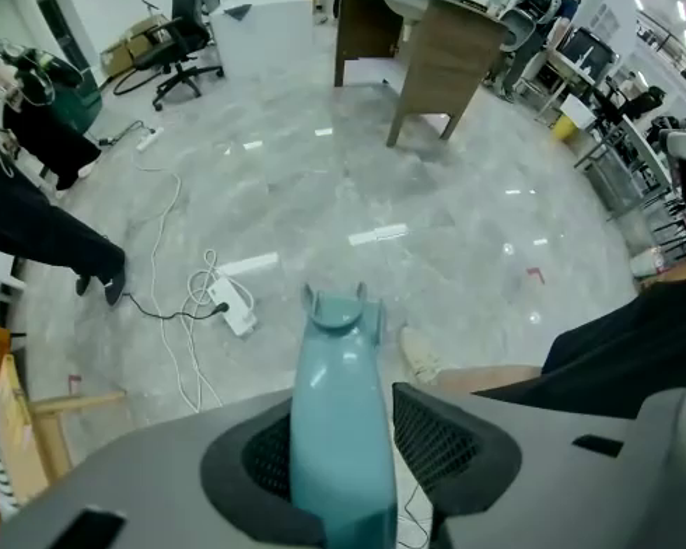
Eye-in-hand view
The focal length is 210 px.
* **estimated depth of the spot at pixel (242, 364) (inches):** 25.6
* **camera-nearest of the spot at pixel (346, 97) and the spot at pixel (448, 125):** spot at pixel (448, 125)
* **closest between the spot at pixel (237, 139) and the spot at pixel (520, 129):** spot at pixel (237, 139)
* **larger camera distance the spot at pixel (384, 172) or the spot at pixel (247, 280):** spot at pixel (384, 172)
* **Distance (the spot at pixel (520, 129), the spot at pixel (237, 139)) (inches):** 89.6
